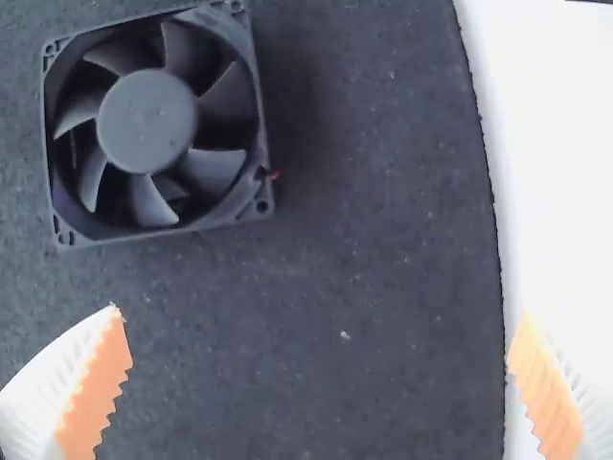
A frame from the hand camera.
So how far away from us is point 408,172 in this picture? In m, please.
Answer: Roughly 0.235 m.
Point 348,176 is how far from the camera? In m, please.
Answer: Roughly 0.233 m.
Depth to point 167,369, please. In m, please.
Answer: Roughly 0.236 m.
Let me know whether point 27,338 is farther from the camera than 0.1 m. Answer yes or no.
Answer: Yes.
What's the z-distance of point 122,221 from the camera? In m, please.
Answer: Roughly 0.212 m.
